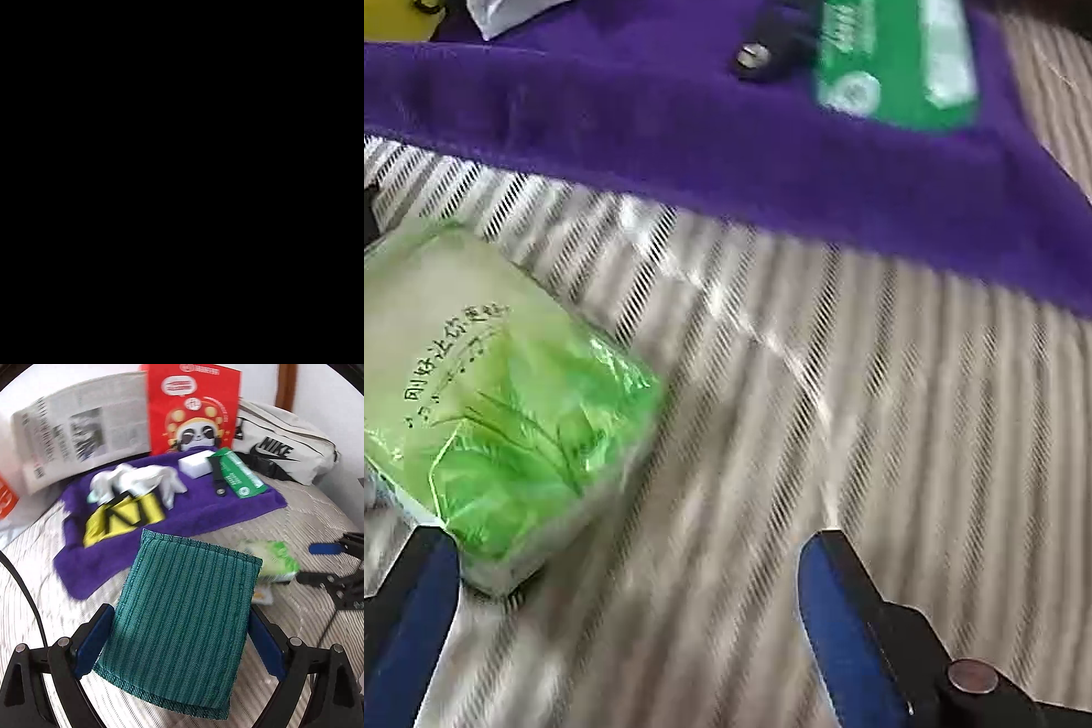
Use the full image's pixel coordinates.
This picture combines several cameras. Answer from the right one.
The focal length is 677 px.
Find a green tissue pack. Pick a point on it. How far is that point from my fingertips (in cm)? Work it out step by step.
Where the fingertips would meet: pixel (634, 553), depth ≈ 12.9 cm
Green tissue pack: pixel (484, 412), depth ≈ 12.8 cm
Ahead = object depth - fingertip depth = 12.8 - 12.9 = -0.1 cm
Right of the fingertips ≈ -2.9 cm
Down from the fingertips ≈ -2.8 cm
Total distance = sqrt(ahead^2 + right^2 + down^2) = sqrt((-0.1)^2 + (-2.9)^2 + (-2.8)^2) = 4.0 cm
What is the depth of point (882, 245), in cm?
17.7
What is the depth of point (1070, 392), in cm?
15.6
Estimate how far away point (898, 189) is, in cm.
16.4
